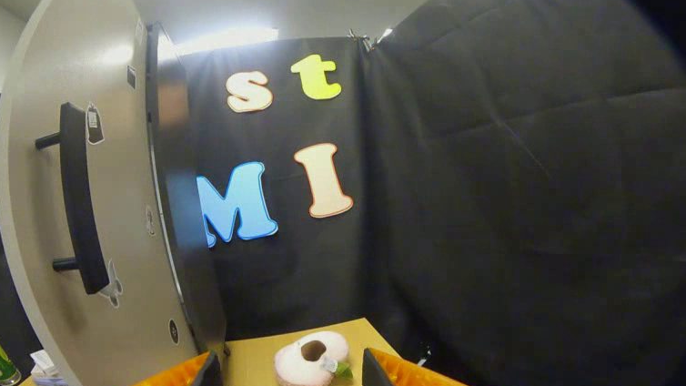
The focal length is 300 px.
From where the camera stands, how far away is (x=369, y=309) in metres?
1.019

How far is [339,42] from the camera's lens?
1246mm

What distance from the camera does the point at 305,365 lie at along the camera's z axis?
539mm

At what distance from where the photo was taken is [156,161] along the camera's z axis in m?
0.392

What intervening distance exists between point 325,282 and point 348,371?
448 mm

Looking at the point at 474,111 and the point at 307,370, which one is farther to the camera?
the point at 474,111

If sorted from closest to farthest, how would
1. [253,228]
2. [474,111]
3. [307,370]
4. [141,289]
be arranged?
1. [141,289]
2. [307,370]
3. [474,111]
4. [253,228]

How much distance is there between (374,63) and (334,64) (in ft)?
0.615

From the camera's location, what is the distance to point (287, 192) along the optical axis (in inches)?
40.17

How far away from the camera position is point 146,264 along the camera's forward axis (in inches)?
11.94

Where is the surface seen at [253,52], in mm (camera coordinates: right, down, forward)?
(-370, -747, 1147)

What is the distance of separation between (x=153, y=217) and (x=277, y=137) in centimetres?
74.1

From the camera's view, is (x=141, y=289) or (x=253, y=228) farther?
(x=253, y=228)

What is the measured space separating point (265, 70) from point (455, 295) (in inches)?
47.43

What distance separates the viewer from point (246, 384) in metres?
0.539

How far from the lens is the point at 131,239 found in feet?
0.893

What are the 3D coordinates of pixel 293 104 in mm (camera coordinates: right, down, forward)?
(-185, -409, 1111)

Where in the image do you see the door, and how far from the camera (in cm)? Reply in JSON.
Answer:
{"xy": [68, 117], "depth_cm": 12.6}
